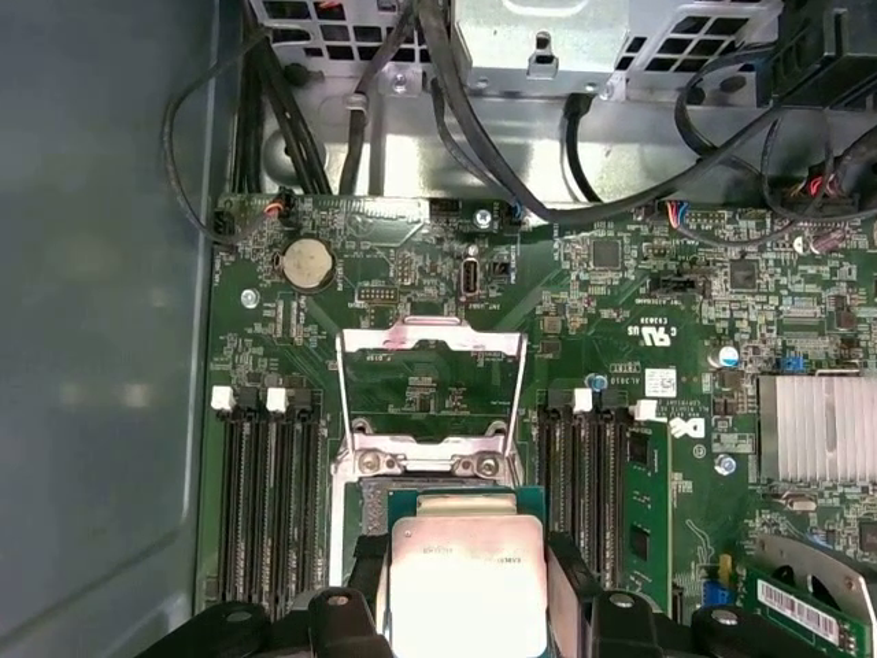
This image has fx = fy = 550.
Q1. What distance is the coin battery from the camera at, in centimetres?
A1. Close to 21.8 cm.

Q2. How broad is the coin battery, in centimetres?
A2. About 2.1 cm, judging by the image.

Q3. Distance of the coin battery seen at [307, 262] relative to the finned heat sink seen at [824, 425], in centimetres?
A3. Around 21.3 cm, point to point.

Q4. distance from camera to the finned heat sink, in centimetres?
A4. The finned heat sink sits about 21.1 cm away.

